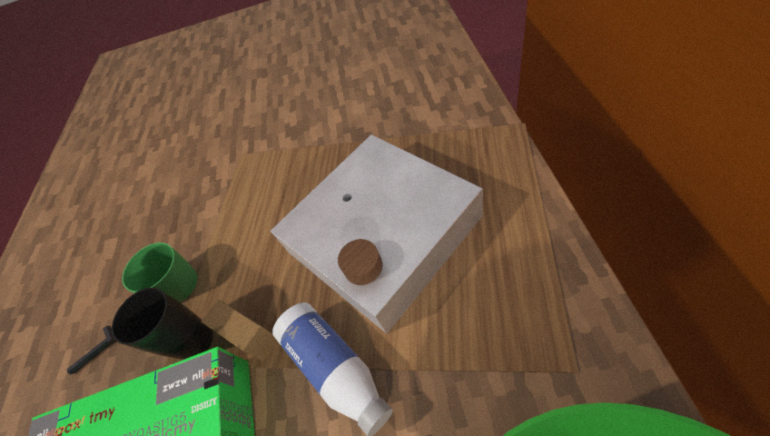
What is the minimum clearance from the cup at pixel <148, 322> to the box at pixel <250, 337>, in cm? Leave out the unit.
0.8

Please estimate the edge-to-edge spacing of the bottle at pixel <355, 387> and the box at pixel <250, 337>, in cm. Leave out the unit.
1.0

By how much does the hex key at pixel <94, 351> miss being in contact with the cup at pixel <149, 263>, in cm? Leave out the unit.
6.2

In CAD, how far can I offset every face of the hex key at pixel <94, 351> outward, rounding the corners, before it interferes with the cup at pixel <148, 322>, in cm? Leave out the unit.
8.9

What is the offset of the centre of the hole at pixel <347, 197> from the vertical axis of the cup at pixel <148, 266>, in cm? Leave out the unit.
24.7

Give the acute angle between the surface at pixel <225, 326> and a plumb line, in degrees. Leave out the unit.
90

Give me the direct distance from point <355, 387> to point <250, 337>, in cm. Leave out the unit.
12.1

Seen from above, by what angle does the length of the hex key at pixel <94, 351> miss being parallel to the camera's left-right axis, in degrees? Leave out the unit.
42

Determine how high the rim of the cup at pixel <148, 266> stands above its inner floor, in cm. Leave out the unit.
5.2

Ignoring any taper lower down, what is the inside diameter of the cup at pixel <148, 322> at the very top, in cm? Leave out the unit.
5.3

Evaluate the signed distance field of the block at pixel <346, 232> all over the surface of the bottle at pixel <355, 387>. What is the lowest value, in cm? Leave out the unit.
3.0

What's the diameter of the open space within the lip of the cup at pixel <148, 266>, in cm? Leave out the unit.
6.2

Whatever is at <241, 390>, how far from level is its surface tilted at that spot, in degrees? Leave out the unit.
90

